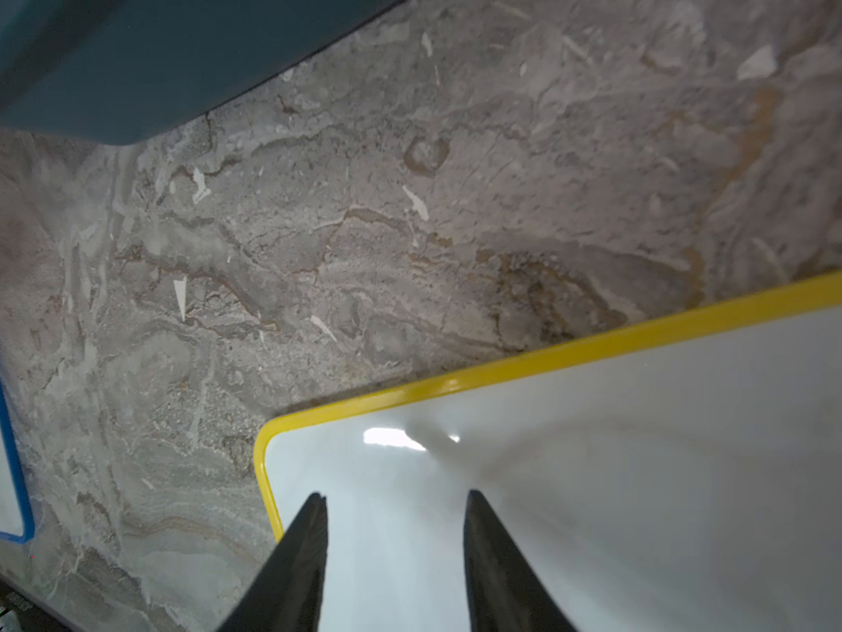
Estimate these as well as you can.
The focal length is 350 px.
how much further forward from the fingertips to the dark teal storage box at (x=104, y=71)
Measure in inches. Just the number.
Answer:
2
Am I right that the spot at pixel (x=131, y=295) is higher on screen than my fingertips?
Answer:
yes
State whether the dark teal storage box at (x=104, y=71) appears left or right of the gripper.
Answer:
left
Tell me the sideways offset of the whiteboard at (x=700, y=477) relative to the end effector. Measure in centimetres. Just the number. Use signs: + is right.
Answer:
7
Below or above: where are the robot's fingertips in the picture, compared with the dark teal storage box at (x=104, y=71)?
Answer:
below
